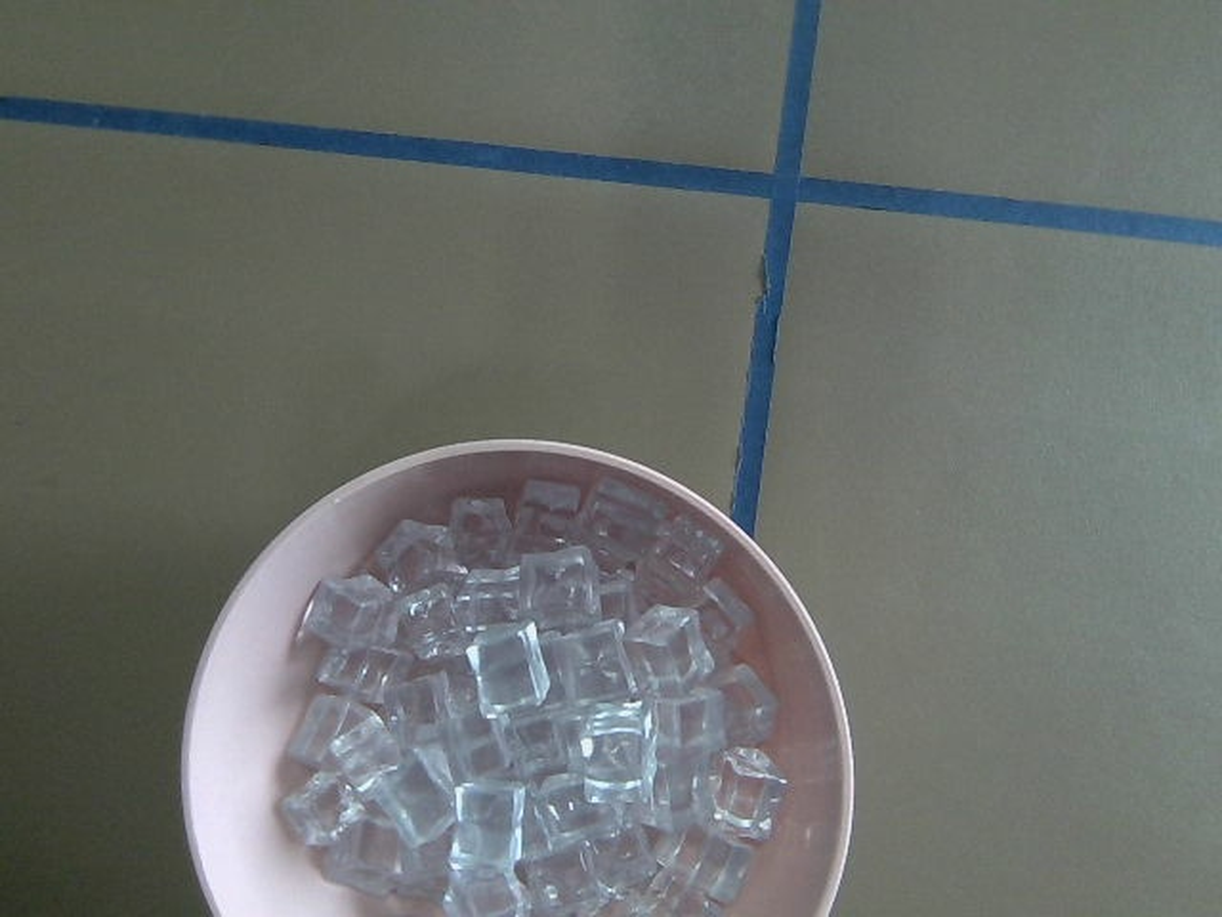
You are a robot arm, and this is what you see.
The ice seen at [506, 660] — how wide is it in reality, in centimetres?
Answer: 2.2
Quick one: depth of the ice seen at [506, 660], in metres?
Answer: 0.287
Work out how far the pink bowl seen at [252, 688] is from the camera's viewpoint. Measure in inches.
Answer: 11.6
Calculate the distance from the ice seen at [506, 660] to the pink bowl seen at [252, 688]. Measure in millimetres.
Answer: 87
